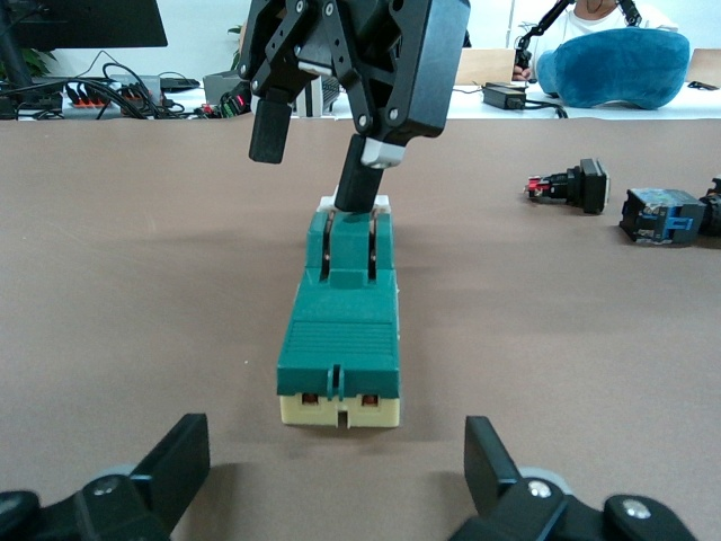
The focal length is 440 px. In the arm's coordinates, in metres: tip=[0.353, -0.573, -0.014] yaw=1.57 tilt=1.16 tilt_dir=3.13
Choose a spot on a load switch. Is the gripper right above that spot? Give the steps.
Load switch: at (339, 328)
Where the gripper would land: (336, 440)
Gap right in the image: about 0.001 m
Gap up in the image: about 0.023 m
Image right, in the arm's axes = (cos(yaw), sin(yaw)) = (cos(1.57), sin(1.57)) = (0.001, 1.000)
Image up, in the arm's axes = (-sin(yaw), cos(yaw)) = (-1.000, 0.001)
Move = gap right * image right + gap up * image up = 0.001 * (0.001, 1.000) + 0.023 * (-1.000, 0.001) = (-0.023, 0.001) m
New position = tip + move = (0.353, -0.573) + (-0.023, 0.001) = (0.330, -0.572) m
Distance to move = sqrt((-0.023)^2 + 0.001^2) = 0.023 m
Lined up (within 0.02 m)? 0.023 >= 0.02, so no
